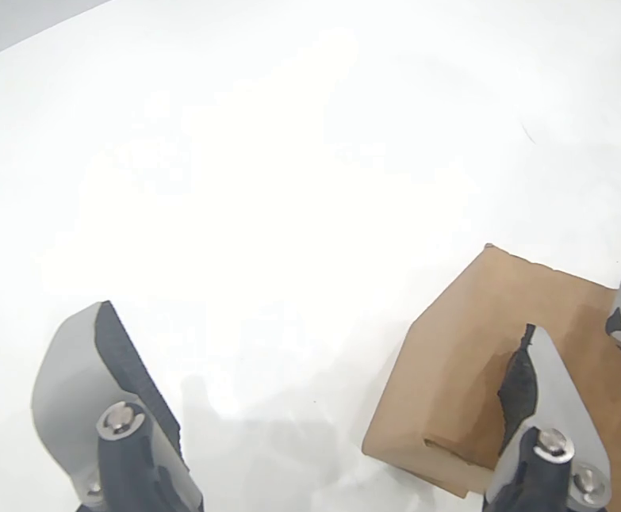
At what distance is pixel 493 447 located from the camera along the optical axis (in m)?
0.099

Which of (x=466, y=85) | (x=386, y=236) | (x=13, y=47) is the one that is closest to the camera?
(x=386, y=236)

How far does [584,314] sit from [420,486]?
0.112 metres

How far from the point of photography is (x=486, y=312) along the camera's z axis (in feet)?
0.407

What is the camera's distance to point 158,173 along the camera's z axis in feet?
0.770

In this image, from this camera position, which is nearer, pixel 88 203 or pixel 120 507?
pixel 120 507

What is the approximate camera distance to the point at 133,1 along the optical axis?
0.307 metres

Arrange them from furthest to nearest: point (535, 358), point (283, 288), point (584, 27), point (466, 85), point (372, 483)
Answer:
point (584, 27) → point (466, 85) → point (283, 288) → point (372, 483) → point (535, 358)

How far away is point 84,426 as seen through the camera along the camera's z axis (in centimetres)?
6.7

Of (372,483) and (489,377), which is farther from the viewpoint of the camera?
(372,483)

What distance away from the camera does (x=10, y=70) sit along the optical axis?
25.8 centimetres

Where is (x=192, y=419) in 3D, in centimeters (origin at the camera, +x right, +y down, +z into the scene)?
(-5.6, 7.6, 17.2)

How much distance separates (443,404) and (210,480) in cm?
11.5

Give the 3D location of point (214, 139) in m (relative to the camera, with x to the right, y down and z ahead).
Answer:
(-0.060, -0.072, 0.254)

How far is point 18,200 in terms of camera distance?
21.4cm

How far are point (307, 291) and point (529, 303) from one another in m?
0.116

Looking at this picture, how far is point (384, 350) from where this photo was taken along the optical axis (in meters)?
0.201

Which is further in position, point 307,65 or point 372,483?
point 307,65

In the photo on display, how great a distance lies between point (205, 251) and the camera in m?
0.215

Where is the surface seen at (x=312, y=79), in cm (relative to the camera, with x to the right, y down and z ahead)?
(0.2, -12.7, 29.4)

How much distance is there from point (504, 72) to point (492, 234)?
0.177 m
